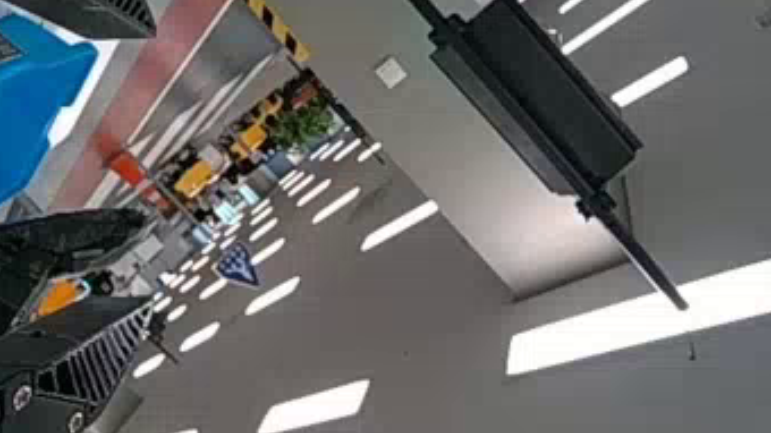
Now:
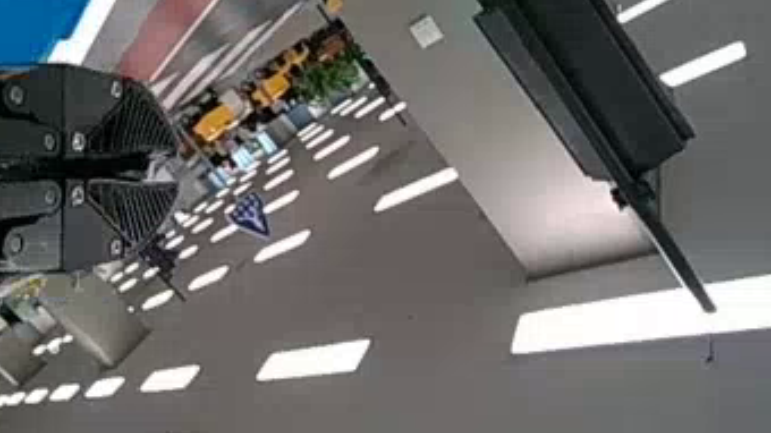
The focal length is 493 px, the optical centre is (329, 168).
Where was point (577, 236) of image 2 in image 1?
[556, 253]
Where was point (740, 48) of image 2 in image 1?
[682, 63]
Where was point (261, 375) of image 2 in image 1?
[262, 430]
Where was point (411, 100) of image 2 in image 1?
[384, 139]
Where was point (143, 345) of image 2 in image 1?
[137, 415]
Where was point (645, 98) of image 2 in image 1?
[594, 115]
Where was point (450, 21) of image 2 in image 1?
[411, 61]
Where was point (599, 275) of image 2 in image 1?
[582, 288]
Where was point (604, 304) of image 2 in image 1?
[589, 316]
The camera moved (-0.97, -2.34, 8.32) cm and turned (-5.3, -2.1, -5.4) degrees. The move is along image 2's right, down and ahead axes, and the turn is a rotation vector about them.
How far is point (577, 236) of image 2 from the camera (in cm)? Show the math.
Same point in image 1: (556, 253)
Lens distortion: small
Corrected for the turn = (556, 253) rotated by (5.3, 2.1, 5.4) degrees = (568, 230)
Parallax in x = 568 − 577 = -9 px, too small to triangulate
Estimated depth ≈ 257.0 cm
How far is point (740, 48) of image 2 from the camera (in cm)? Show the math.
Same point in image 1: (682, 63)
Lens distortion: small
Corrected for the turn = (682, 63) rotated by (5.3, 2.1, 5.4) degrees = (729, 47)
Parallax in x = 729 − 740 = -11 px
Pixels from centre = 729 − 329 = 400 px
Depth = (focal length × move right − pixels from centre × move ahead) / parallax = (493 × (-0.97) − 400 × 8.32) / (-11) = (-478.21 − 3328) / (-11) = -3806.21 / (-11) = 346.0 cm
